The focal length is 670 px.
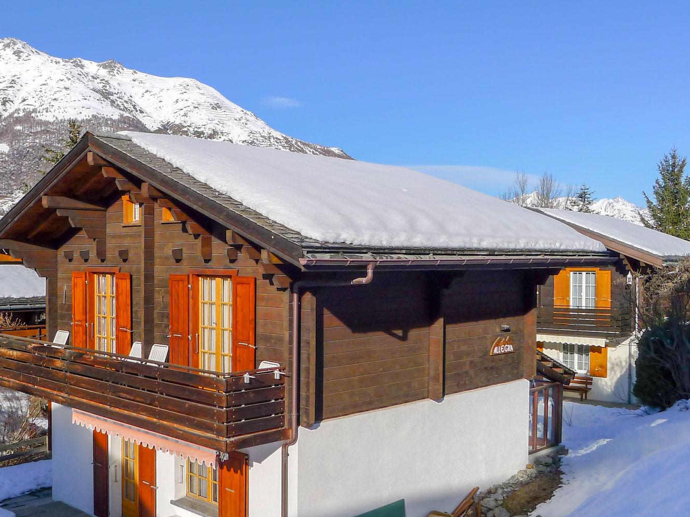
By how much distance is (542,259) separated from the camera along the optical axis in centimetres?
1257

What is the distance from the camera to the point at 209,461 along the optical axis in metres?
8.90

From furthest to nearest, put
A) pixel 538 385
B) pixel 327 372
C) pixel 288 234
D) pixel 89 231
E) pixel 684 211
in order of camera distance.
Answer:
pixel 684 211
pixel 538 385
pixel 89 231
pixel 327 372
pixel 288 234

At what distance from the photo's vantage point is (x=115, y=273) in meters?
12.6

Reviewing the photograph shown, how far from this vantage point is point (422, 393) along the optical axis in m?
11.7

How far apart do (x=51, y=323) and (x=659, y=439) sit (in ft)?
43.4

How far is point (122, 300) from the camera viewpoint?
1235 centimetres

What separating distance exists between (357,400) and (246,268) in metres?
2.70

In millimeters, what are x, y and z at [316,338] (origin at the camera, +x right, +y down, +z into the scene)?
(-429, 1179, 9786)

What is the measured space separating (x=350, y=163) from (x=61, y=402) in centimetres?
877

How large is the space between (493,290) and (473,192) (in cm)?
388

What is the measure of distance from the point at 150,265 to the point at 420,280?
4.73m

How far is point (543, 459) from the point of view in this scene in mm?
14998

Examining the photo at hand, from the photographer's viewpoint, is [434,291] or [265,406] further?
[434,291]

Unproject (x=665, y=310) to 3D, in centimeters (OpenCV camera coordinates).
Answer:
(976, 162, 2128)

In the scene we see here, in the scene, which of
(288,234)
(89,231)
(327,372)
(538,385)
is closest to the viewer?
(288,234)

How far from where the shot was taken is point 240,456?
9.97 metres

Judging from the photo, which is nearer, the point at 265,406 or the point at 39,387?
the point at 265,406

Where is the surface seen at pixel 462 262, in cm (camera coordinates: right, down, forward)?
(181, 7, 1057)

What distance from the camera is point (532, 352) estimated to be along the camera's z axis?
14499mm

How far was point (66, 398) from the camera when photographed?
11.2 metres

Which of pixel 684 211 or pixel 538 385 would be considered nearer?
pixel 538 385

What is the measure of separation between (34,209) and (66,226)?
1053 millimetres
